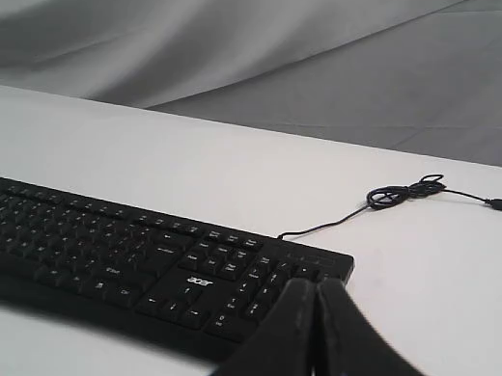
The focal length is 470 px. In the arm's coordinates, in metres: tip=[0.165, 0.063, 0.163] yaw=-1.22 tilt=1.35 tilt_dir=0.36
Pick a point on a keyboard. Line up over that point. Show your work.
Keyboard: pixel (144, 267)
Going straight down, the gripper lands: below the image
Gap right in the image ≈ -0.136 m
Gap up in the image ≈ 0.229 m
Image right, in the arm's axes = (cos(yaw), sin(yaw)) = (cos(-1.22), sin(-1.22)) = (0.344, -0.939)
Image up, in the arm's axes = (-sin(yaw), cos(yaw)) = (0.939, 0.344)
Move = gap right · image right + gap up · image up = -0.136 · (0.344, -0.939) + 0.229 · (0.939, 0.344) = (0.168, 0.206) m
Goal = tip + move = (0.165, 0.063) + (0.168, 0.206) = (0.333, 0.269) m
Distance to move = √(0.168² + 0.206²) = 0.266 m
Lined up before moving (within 0.02 m)? 0.266 ≥ 0.02, so no
